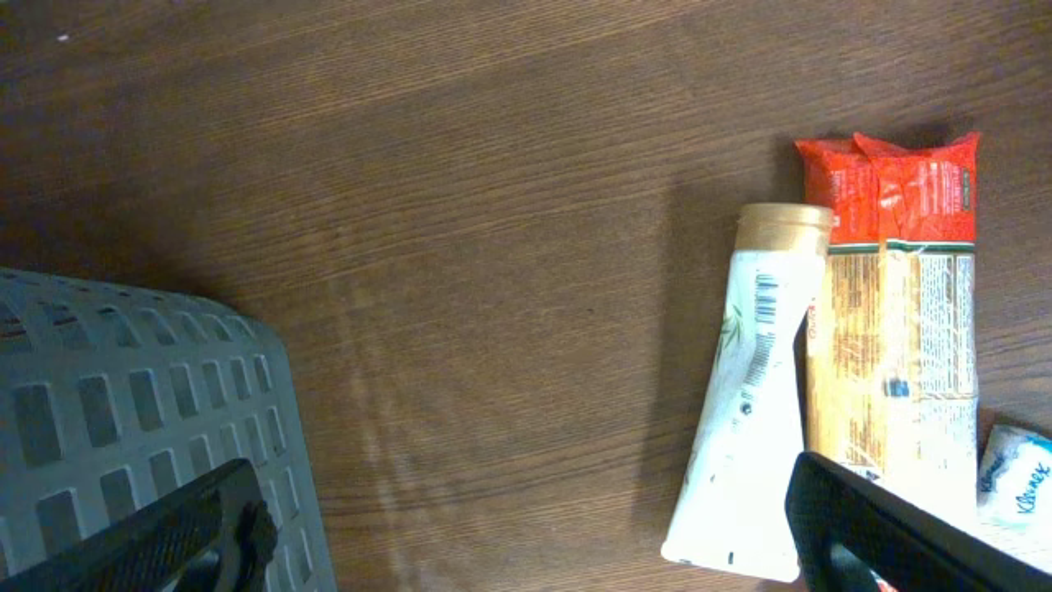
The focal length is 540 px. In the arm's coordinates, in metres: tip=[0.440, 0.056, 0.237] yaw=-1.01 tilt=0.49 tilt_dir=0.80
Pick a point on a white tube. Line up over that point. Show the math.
White tube: at (729, 531)
Where the gripper would land: (576, 359)
Offset right in the picture ≈ 0.090 m
Offset up in the picture ≈ -0.097 m
Picture right, in the arm's axes = (cos(yaw), sin(yaw)) = (cos(-1.01), sin(-1.01)) = (0.532, -0.847)
Picture up, in the arm's axes = (-sin(yaw), cos(yaw)) = (0.847, 0.532)
Move = offset right · picture right + offset up · picture up = 0.090 · (0.532, -0.847) + (-0.097) · (0.847, 0.532) = (-0.034, -0.128) m
Target = tip + move = (0.440, 0.056) + (-0.034, -0.128) = (0.406, -0.072) m
Length of the move = √((-0.034)² + (-0.128)²) = 0.132 m
Lined up to begin with (within 0.02 m)? 0.132 ≥ 0.02, so no
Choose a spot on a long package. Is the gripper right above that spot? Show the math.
Long package: at (893, 387)
Where the gripper would land: (576, 359)
Offset right in the picture ≈ 0.173 m
Offset up in the picture ≈ -0.008 m
Picture right, in the arm's axes = (cos(yaw), sin(yaw)) = (cos(-1.01), sin(-1.01)) = (0.532, -0.847)
Picture up, in the arm's axes = (-sin(yaw), cos(yaw)) = (0.847, 0.532)
Move = offset right · picture right + offset up · picture up = 0.173 · (0.532, -0.847) + (-0.008) · (0.847, 0.532) = (0.085, -0.151) m
Target = tip + move = (0.440, 0.056) + (0.085, -0.151) = (0.525, -0.095) m
Length of the move = √(0.085² + (-0.151)²) = 0.173 m
Lined up (within 0.02 m)? 0.173 ≥ 0.02, so no
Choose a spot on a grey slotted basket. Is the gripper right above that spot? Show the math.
Grey slotted basket: at (148, 393)
Where the gripper would land: (576, 359)
Offset right in the picture ≈ -0.172 m
Offset up in the picture ≈ -0.005 m
Picture right, in the arm's axes = (cos(yaw), sin(yaw)) = (cos(-1.01), sin(-1.01)) = (0.532, -0.847)
Picture up, in the arm's axes = (-sin(yaw), cos(yaw)) = (0.847, 0.532)
Move = offset right · picture right + offset up · picture up = -0.172 · (0.532, -0.847) + (-0.005) · (0.847, 0.532) = (-0.096, 0.143) m
Target = tip + move = (0.440, 0.056) + (-0.096, 0.143) = (0.344, 0.199) m
Length of the move = √((-0.096)² + 0.143²) = 0.172 m
Lined up (within 0.02 m)? 0.172 ≥ 0.02, so no
